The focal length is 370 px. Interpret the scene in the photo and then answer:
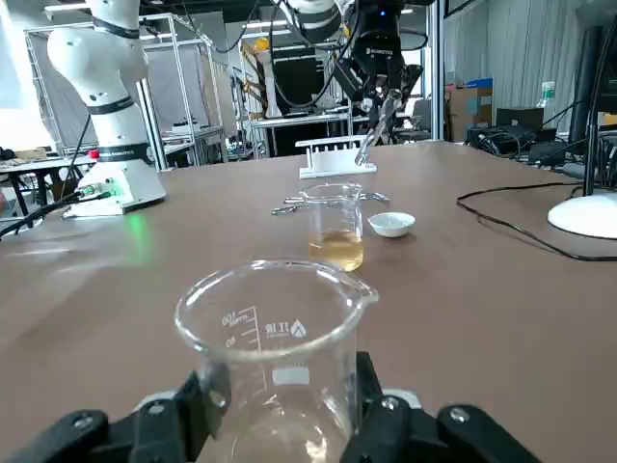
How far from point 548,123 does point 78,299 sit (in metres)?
1.352

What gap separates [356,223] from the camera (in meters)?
0.459

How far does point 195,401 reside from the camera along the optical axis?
0.377 feet

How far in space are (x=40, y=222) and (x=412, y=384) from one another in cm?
93.9

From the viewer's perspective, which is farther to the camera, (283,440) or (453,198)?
(453,198)

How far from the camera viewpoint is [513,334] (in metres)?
0.316

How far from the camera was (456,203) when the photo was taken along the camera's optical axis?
693 millimetres

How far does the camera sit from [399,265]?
18.27 inches

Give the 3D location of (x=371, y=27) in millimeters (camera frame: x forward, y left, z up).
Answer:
(522, -87, 289)

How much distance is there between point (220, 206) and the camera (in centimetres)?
84.2

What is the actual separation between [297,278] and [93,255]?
0.571 metres

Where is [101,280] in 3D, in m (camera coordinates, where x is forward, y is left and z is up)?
(0.513, 0.288, -0.065)

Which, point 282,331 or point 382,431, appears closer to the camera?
point 382,431

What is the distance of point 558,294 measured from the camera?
367 millimetres

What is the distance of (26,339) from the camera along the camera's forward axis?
38.6cm

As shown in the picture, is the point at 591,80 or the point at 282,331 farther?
the point at 591,80

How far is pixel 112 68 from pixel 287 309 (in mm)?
827

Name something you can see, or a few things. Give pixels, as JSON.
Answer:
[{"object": "beaker", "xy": [275, 338]}]
